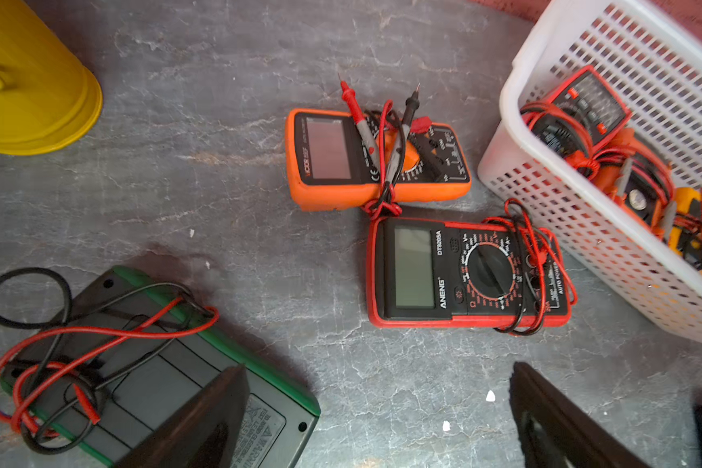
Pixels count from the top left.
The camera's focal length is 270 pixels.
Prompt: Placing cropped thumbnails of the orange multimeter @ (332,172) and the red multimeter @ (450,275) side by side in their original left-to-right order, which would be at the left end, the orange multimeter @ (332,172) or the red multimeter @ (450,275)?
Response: the orange multimeter

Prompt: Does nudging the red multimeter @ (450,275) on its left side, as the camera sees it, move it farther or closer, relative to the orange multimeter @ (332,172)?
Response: farther

